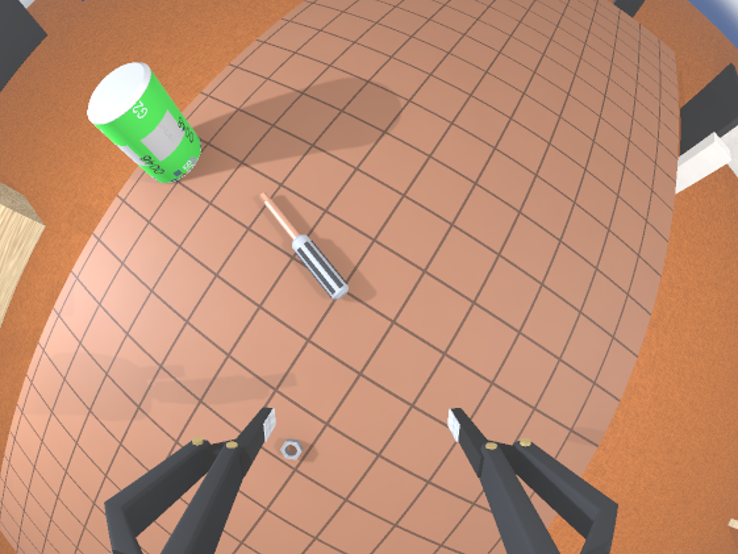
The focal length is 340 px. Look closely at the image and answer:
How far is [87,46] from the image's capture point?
1175 millimetres

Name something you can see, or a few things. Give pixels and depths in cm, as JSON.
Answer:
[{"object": "can", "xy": [145, 123], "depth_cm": 21.8}, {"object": "screwdriver", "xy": [311, 254], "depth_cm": 27.8}, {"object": "nut", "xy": [291, 454], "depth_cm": 25.7}]

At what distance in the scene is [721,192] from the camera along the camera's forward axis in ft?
3.54

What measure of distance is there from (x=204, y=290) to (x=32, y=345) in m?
1.32

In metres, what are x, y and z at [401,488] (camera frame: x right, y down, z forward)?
(0.029, 0.183, 0.257)

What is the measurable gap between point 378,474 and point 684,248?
5.029ft

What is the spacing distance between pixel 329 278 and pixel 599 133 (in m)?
0.37

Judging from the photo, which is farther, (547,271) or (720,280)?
(720,280)

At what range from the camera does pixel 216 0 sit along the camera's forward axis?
1.21m

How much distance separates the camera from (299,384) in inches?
10.77

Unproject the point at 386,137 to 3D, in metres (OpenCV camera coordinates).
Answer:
(0.017, -0.138, 0.321)

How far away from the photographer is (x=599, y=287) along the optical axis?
0.30 m

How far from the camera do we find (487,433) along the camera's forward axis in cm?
26.8

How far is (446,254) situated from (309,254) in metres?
0.12

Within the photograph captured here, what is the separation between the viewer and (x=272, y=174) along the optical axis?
311mm

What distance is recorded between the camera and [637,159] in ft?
1.09

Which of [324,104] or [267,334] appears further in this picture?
[324,104]
